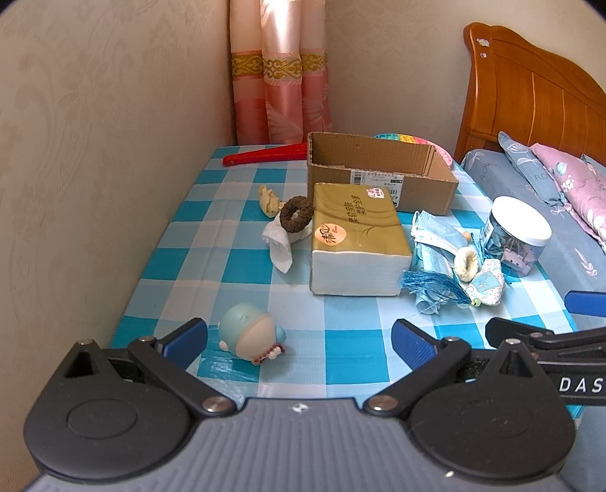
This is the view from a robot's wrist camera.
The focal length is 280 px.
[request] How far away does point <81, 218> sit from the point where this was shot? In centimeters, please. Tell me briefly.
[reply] Depth: 20.0 cm.
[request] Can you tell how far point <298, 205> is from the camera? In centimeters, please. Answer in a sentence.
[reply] That's 31.0 cm.
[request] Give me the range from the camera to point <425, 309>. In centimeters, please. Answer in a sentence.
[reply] The camera is 26.6 cm from point <425, 309>.
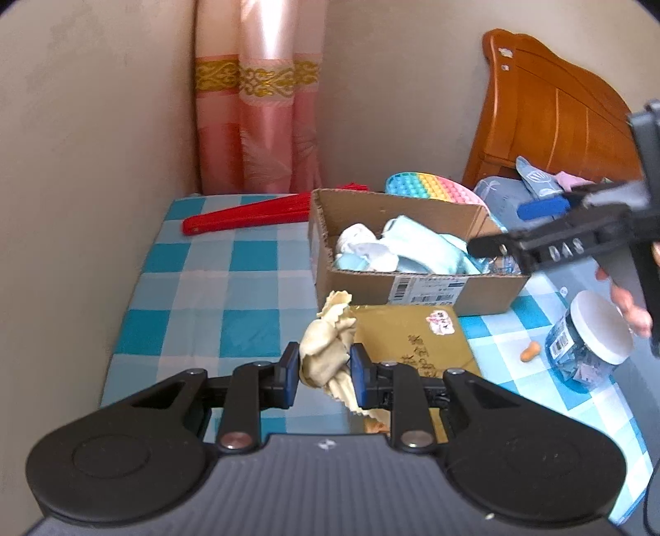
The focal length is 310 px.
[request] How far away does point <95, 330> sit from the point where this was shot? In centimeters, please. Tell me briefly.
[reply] Depth: 21.1 cm.
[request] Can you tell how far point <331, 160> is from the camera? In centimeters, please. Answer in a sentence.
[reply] That's 113.4 cm.
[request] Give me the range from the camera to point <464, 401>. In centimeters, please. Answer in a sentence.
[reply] The camera is 7.1 cm from point <464, 401>.
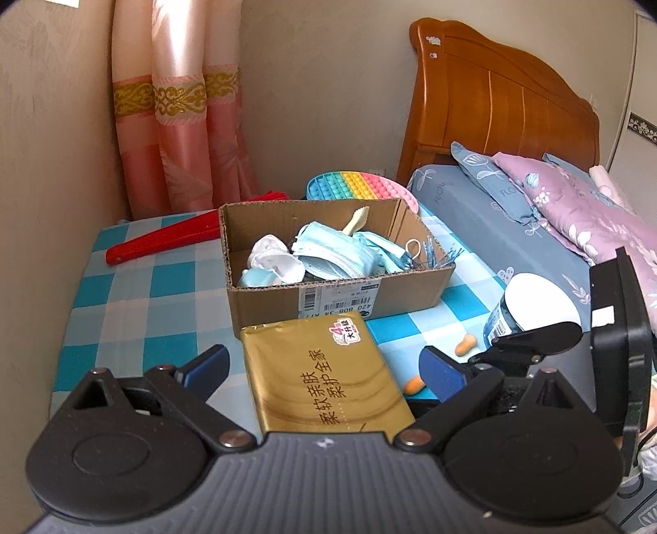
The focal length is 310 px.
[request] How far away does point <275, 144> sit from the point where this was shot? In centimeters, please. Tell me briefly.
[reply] Depth: 107.1 cm.
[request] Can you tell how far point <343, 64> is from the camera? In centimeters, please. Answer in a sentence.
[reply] That's 93.1 cm.
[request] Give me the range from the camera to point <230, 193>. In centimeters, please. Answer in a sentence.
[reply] The camera is 63.7 cm from point <230, 193>.
